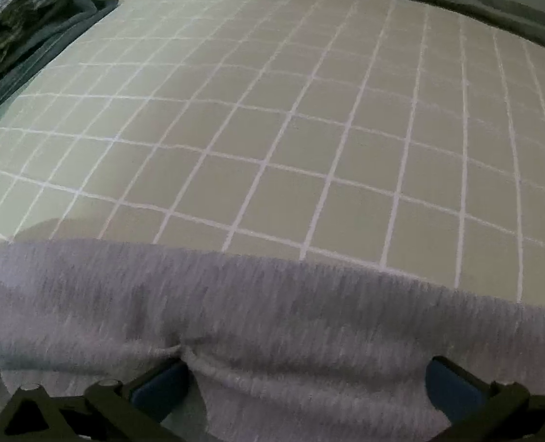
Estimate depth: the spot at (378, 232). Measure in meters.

Looks like 0.18 m.

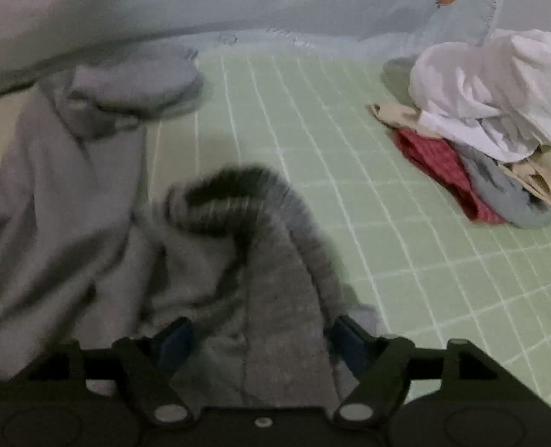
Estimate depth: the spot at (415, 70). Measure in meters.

Looks like 0.36 m.

